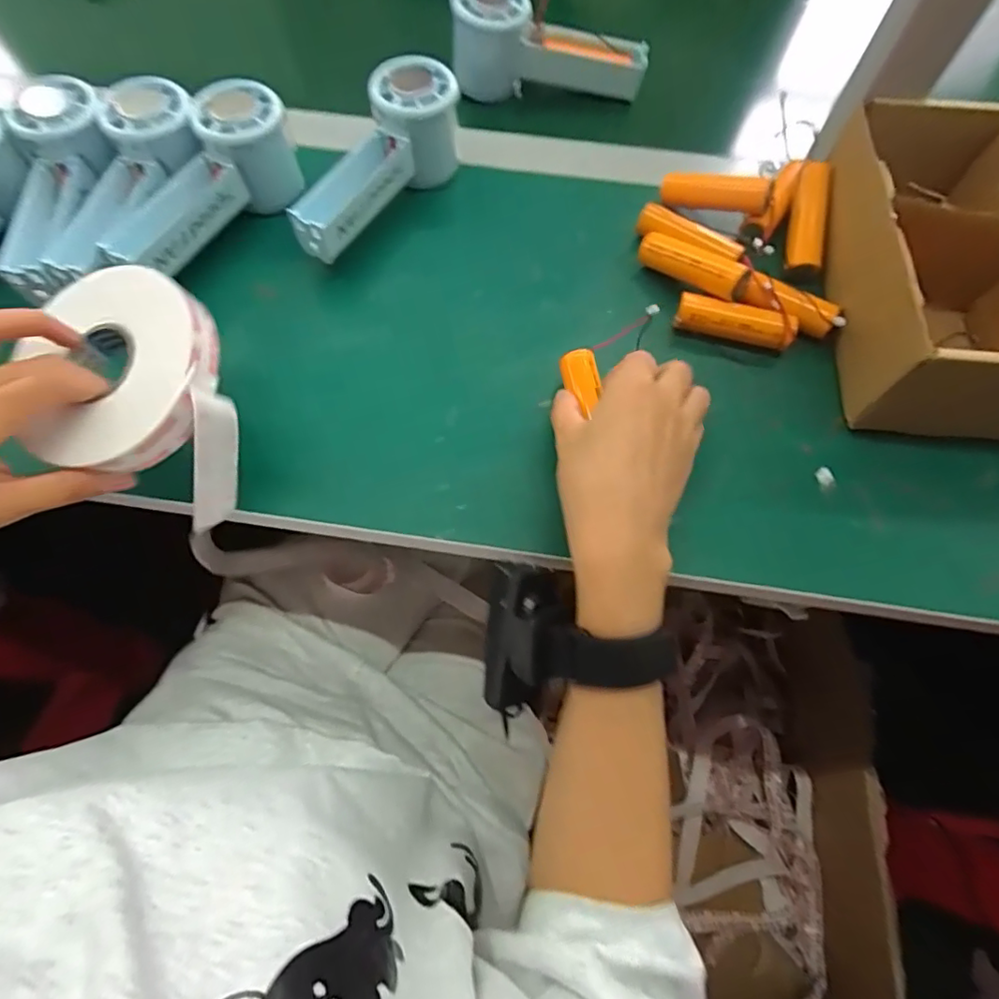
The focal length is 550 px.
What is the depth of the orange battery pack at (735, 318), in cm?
35.0
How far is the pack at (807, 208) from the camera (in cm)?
37.0
